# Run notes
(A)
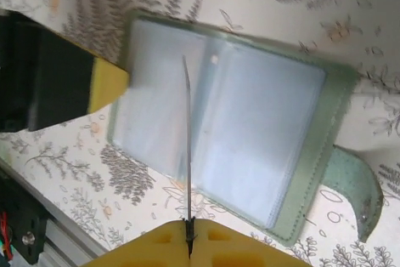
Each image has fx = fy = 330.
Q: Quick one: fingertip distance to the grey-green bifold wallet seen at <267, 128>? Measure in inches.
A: 4.1 inches
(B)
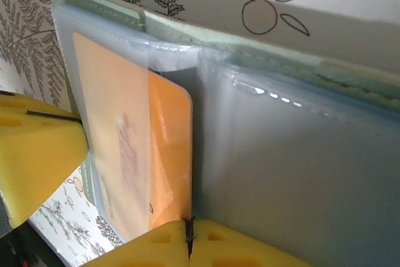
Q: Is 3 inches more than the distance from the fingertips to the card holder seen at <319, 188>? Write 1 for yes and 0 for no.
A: 1
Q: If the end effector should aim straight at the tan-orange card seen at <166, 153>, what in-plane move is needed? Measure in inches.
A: left by 0.2 inches / up by 0.9 inches
